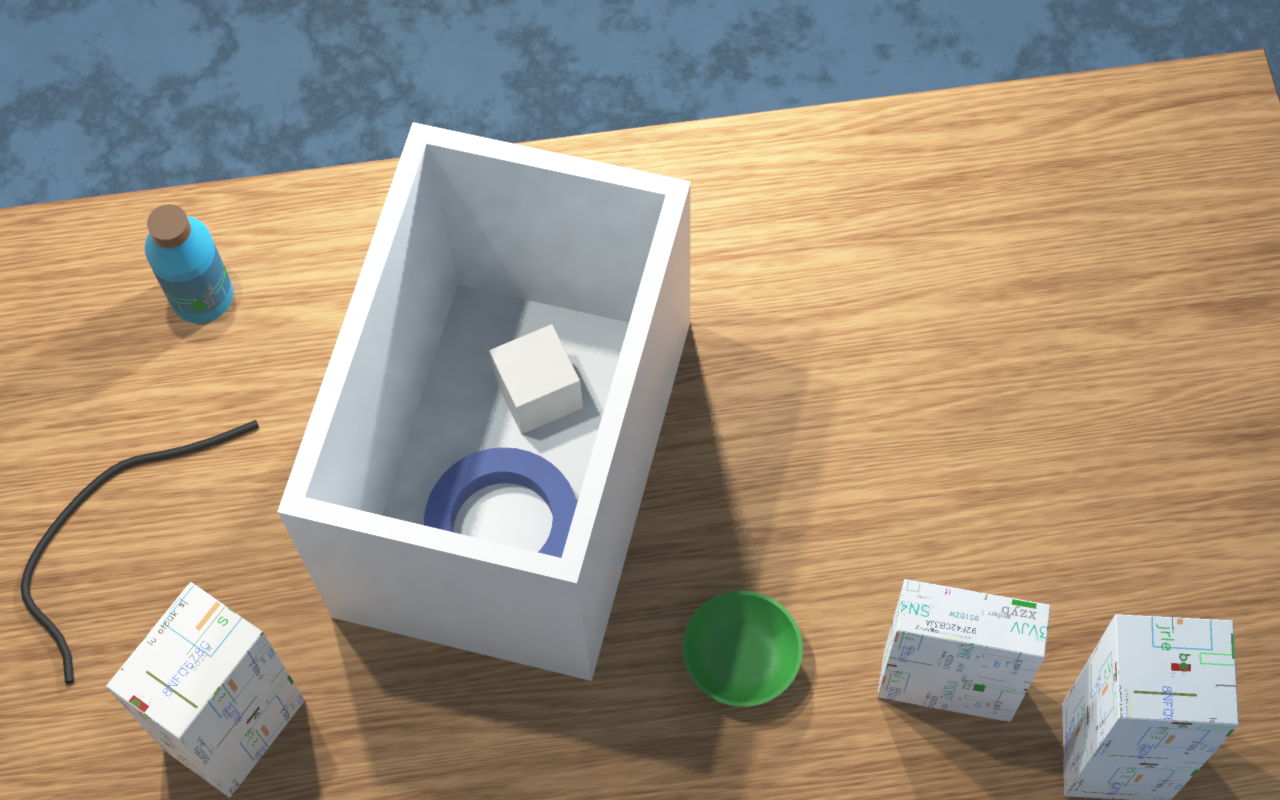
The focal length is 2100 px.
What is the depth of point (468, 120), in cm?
263.6
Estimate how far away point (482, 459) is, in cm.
157.4
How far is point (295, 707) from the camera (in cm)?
151.9
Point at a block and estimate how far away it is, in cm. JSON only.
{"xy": [536, 379], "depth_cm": 156.9}
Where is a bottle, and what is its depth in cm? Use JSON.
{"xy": [187, 265], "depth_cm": 157.7}
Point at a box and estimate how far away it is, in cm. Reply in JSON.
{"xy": [208, 689], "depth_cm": 136.4}
